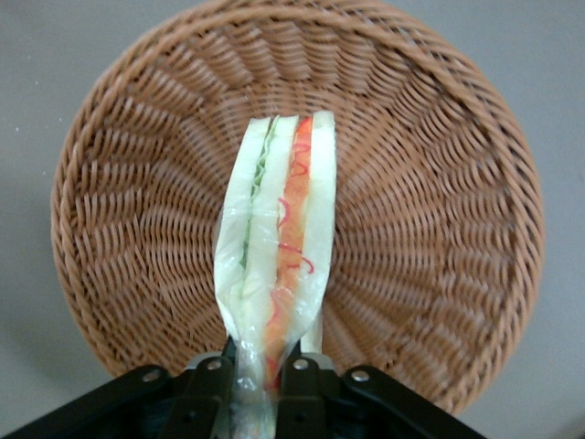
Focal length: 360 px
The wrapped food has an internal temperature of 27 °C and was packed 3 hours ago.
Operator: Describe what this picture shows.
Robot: A black robot gripper holds a sandwich in clear wrapping above a round woven container on a grey surface.
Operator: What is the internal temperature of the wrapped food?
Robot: 27 °C
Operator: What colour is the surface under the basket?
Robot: The surface is grey.
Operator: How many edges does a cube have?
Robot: 12 edges
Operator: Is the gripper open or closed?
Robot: Closed on an item
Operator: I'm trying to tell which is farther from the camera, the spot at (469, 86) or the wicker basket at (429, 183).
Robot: wicker basket at (429, 183)
